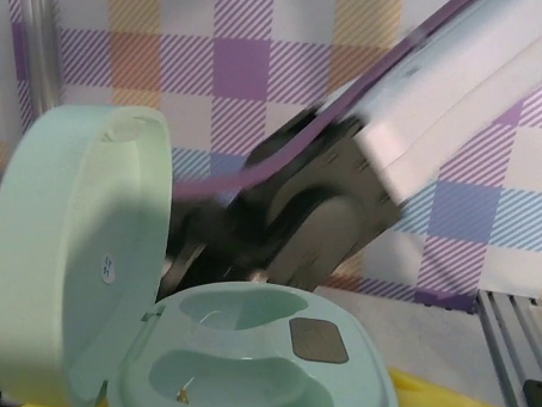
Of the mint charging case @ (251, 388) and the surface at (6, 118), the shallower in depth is the mint charging case @ (251, 388).
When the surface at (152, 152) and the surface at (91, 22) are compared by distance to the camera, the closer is the surface at (152, 152).
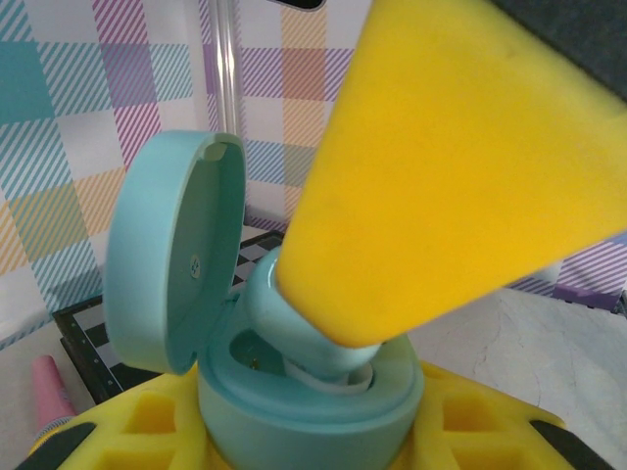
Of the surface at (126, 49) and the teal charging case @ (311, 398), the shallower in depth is the teal charging case @ (311, 398).
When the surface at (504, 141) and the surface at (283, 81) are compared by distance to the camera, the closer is the surface at (504, 141).
